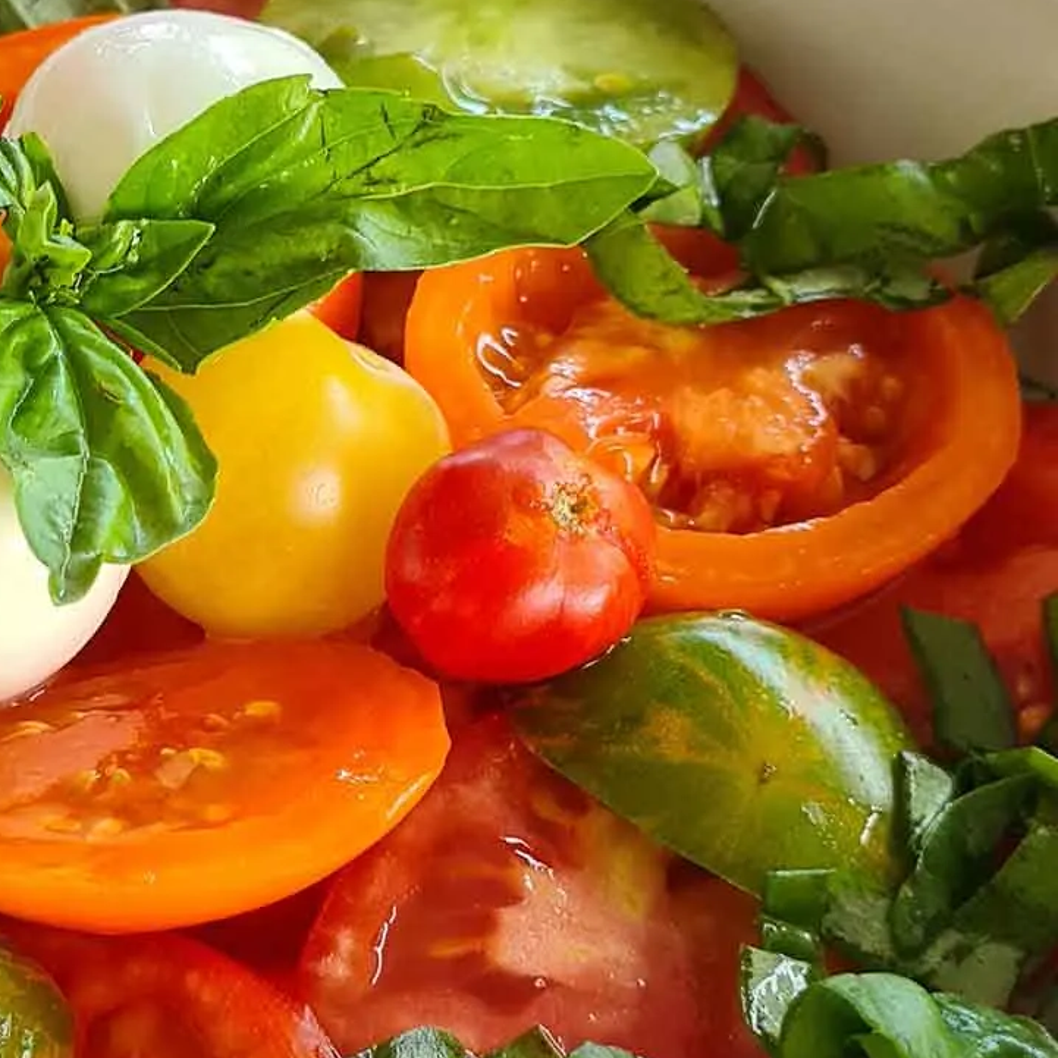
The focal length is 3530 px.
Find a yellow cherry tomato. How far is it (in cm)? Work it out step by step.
Pixel: (295, 483)
Edges: (242, 636), (347, 345)
Apparent size = √((347 - 242)² + (636 - 345)²) = 309 px
True size ≈ 2.7 cm
Depth = focal length × true size / apparent size = 3530 × 2.7 / 309 = 30.8 cm
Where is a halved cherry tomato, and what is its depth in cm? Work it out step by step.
Pixel: (737, 421)
Edges: (404, 342), (995, 484)
Apparent size = √((995 - 404)² + (484 - 342)²) = 608 px
True size ≈ 5.7 cm
Depth = focal length × true size / apparent size = 3530 × 5.7 / 608 = 33.1 cm
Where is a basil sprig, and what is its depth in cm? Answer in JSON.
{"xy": [43, 332], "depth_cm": 29.4}
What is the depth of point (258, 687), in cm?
30.9
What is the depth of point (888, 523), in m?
0.320
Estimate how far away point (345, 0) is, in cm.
36.7
